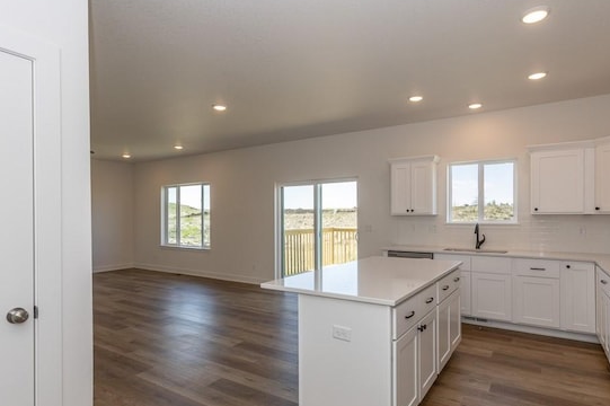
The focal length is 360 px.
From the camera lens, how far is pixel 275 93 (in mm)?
3858

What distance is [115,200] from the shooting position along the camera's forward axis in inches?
350

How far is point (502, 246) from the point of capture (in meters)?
4.44

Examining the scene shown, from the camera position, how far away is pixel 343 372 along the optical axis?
2078mm

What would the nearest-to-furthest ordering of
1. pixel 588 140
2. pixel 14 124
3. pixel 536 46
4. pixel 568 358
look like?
pixel 14 124 → pixel 536 46 → pixel 568 358 → pixel 588 140

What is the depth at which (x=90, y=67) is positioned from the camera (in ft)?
10.7

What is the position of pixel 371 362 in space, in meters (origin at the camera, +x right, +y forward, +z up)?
(0.38, 1.97, -0.90)

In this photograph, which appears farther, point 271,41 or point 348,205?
point 348,205

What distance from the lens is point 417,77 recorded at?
11.1ft

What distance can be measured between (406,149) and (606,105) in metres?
2.35

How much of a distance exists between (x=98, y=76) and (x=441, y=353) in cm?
391

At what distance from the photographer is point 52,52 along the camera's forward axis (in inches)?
65.9

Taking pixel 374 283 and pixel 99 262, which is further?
pixel 99 262

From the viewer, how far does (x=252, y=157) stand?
23.1ft

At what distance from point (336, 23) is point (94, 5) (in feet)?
4.99

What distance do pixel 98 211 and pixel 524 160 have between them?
8656 mm

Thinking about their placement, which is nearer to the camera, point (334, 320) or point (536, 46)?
point (334, 320)

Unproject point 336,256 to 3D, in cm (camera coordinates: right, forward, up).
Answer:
(57, 620, -94)

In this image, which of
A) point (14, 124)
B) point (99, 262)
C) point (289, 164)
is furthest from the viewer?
point (99, 262)

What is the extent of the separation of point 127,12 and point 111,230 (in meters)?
7.53

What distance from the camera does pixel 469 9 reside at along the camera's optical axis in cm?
224

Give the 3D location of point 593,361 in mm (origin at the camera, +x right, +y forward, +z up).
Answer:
(2646, 3071, -1451)

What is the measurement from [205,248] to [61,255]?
6.35 meters
